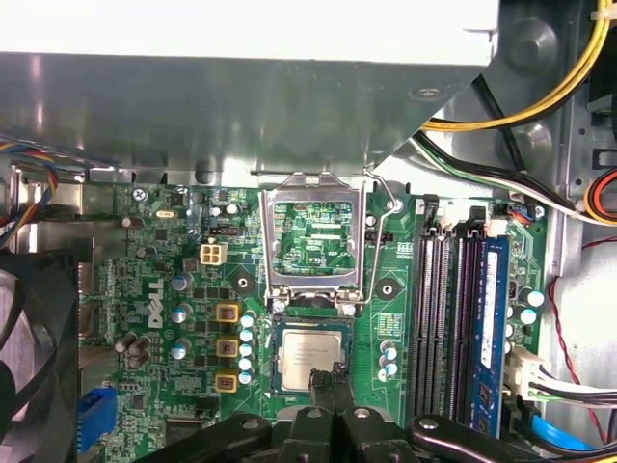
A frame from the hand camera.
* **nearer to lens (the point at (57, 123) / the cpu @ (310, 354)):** The point at (57, 123)
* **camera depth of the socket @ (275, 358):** 0.198 meters
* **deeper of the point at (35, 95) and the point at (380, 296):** The point at (380, 296)
